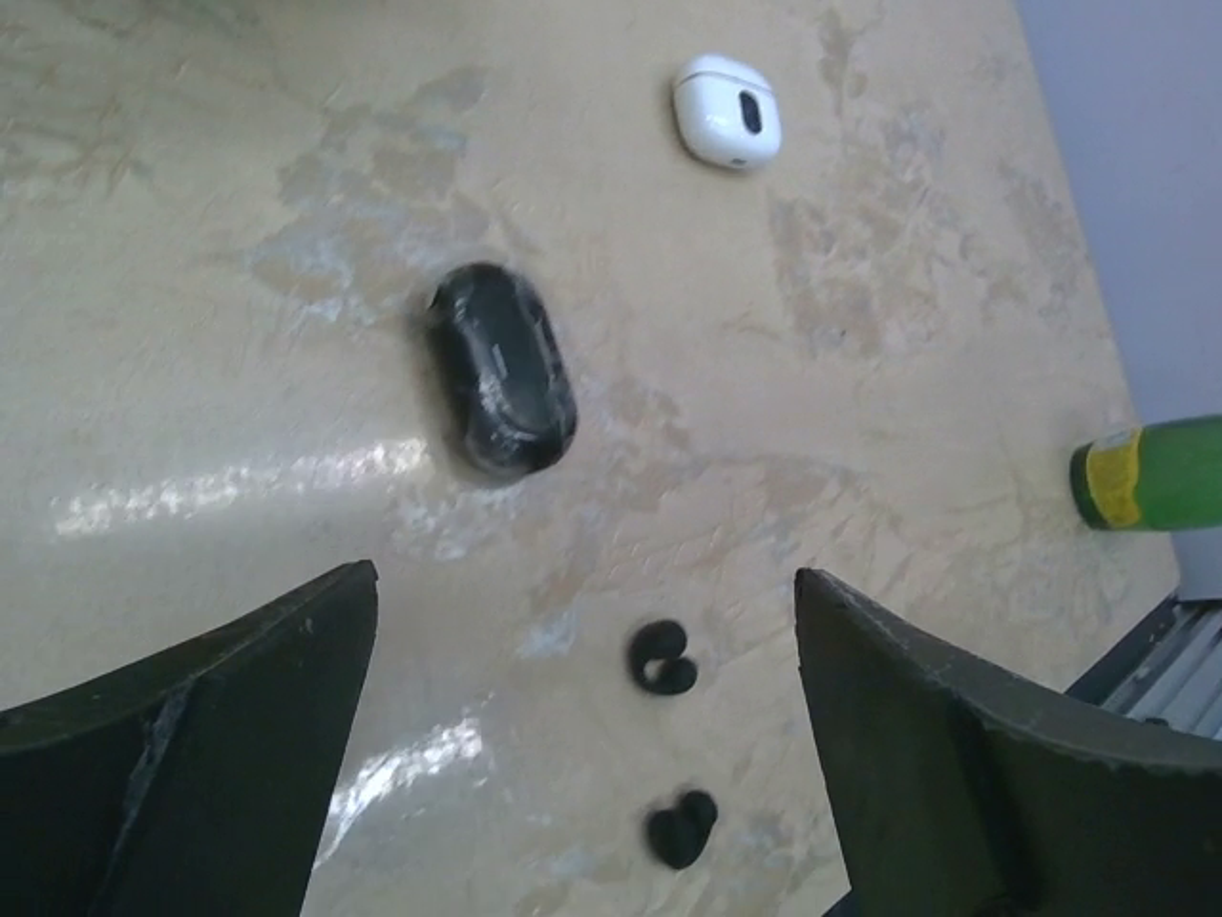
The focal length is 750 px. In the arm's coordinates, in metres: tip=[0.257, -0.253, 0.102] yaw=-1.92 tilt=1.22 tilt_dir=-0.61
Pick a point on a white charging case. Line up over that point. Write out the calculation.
White charging case: pixel (728, 113)
Going straight down, the gripper lands at: (421, 621)
Gap right in the picture ~ 0.102 m
Gap up in the picture ~ 0.210 m
Picture right, in the arm's axes = (cos(yaw), sin(yaw)) = (cos(-1.92), sin(-1.92)) = (-0.342, -0.940)
Picture up, in the arm's axes = (-sin(yaw), cos(yaw)) = (0.940, -0.342)
Move = gap right * picture right + gap up * picture up = 0.102 * (-0.342, -0.940) + 0.210 * (0.940, -0.342) = (0.163, -0.168) m
New position = tip + move = (0.257, -0.253) + (0.163, -0.168) = (0.420, -0.421) m
Length of the move = sqrt(0.163**2 + (-0.168)**2) = 0.234 m
Lined up before the move (within 0.02 m)? 0.234 >= 0.02, so no
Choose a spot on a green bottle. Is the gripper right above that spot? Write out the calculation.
Green bottle: pixel (1152, 478)
Going straight down, the gripper lands at: (421, 621)
Gap right in the picture ~ 0.430 m
Gap up in the picture ~ 0.102 m
Picture right, in the arm's axes = (cos(yaw), sin(yaw)) = (cos(-1.92), sin(-1.92)) = (-0.342, -0.940)
Picture up, in the arm's axes = (-sin(yaw), cos(yaw)) = (0.940, -0.342)
Move = gap right * picture right + gap up * picture up = 0.430 * (-0.342, -0.940) + 0.102 * (0.940, -0.342) = (-0.051, -0.439) m
New position = tip + move = (0.257, -0.253) + (-0.051, -0.439) = (0.206, -0.692) m
Length of the move = sqrt((-0.051)**2 + (-0.439)**2) = 0.442 m
Lined up (within 0.02 m)? 0.442 >= 0.02, so no
